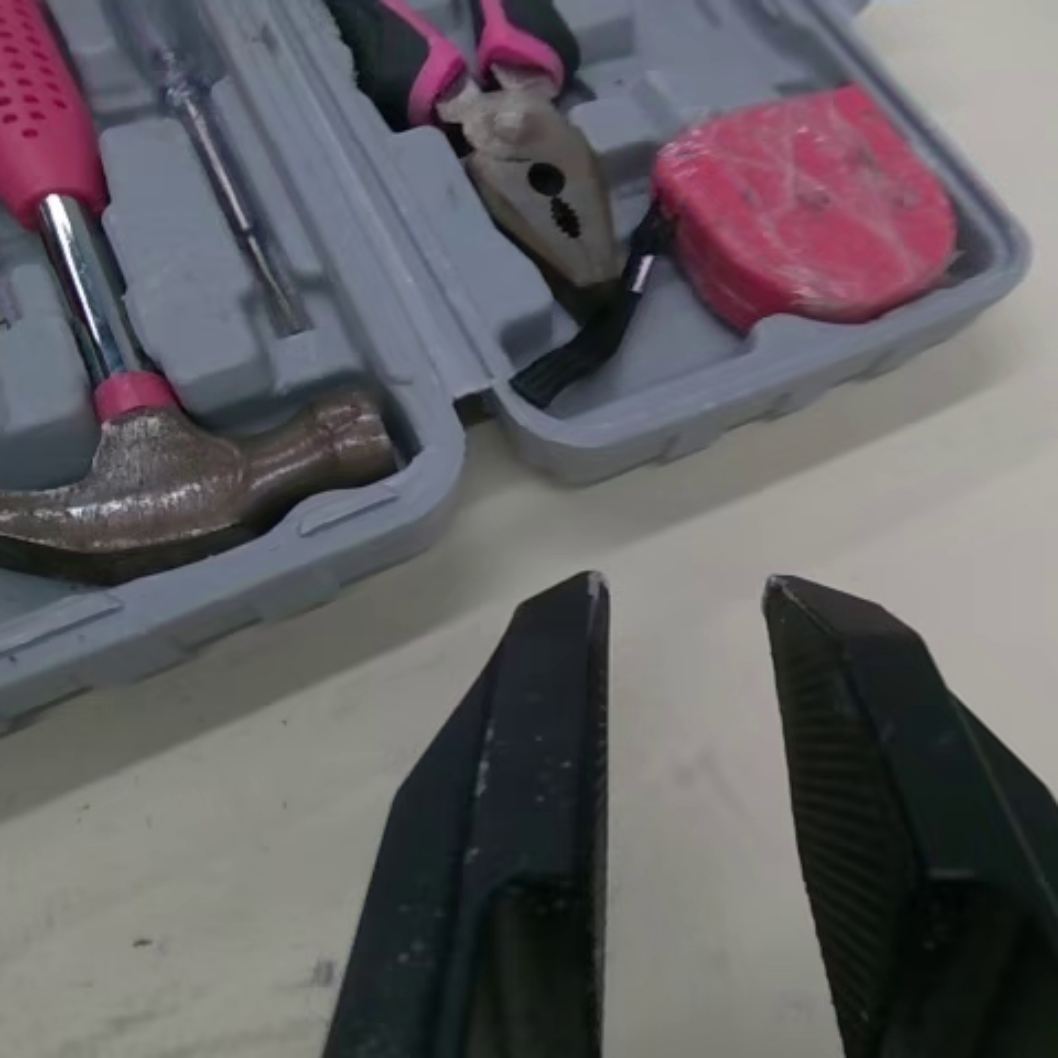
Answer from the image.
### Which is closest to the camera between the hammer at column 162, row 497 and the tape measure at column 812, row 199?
the hammer

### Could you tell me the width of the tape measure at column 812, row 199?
2.3 inches

